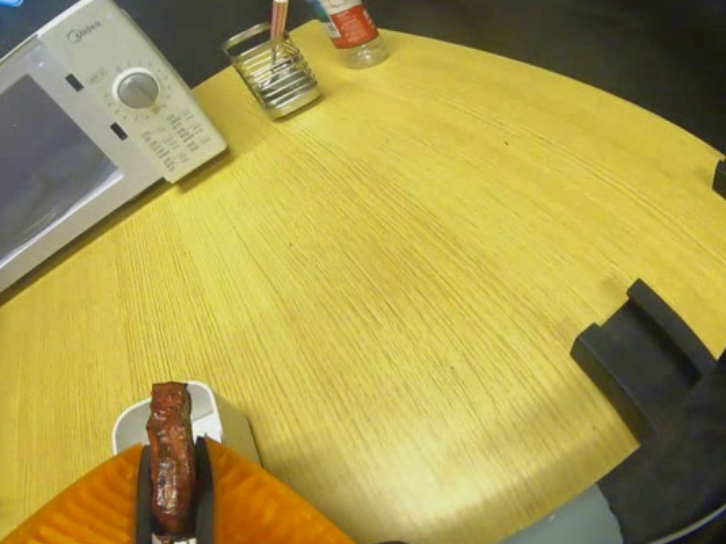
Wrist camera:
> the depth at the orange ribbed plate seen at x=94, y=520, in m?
0.074 m
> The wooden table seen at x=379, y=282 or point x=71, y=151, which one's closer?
the wooden table seen at x=379, y=282
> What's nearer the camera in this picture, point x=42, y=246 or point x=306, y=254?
point x=306, y=254
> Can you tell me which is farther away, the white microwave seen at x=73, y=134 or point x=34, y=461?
the white microwave seen at x=73, y=134
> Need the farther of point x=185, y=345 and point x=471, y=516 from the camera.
point x=185, y=345
